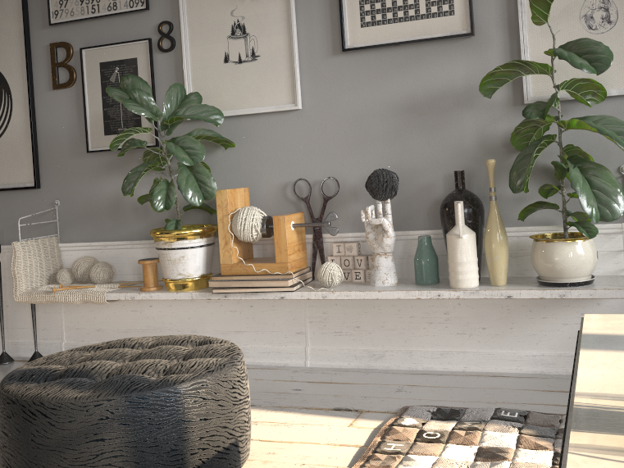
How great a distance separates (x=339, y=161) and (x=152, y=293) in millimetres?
1020

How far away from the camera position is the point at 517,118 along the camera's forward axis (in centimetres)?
290

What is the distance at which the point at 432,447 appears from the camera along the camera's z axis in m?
2.24

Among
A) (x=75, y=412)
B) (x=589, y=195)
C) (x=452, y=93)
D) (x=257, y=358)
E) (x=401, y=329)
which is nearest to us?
(x=75, y=412)

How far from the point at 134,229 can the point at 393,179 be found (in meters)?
1.43

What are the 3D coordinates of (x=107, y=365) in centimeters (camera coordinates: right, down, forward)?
(-60, 39, 221)

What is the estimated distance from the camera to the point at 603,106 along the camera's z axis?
277 centimetres

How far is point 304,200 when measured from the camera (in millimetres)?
3248

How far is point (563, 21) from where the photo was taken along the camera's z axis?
277 centimetres

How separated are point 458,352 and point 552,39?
1.34 m

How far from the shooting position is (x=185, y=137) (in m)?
3.08

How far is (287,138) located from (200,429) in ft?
5.20

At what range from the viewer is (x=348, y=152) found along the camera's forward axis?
3.19 meters

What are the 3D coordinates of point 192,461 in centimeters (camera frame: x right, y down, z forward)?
(-32, 61, 203)

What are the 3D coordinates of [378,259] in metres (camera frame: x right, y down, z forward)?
(0.27, 0.10, 2.98)

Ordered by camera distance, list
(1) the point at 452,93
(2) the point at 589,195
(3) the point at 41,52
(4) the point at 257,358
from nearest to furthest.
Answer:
(2) the point at 589,195
(1) the point at 452,93
(4) the point at 257,358
(3) the point at 41,52

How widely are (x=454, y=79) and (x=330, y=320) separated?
1199 mm

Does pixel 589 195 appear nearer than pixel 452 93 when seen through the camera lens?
Yes

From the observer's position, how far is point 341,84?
3.17 metres

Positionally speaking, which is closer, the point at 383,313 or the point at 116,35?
the point at 383,313

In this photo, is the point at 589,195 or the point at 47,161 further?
the point at 47,161

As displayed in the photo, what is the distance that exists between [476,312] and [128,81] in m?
1.78

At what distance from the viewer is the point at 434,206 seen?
10.1 ft
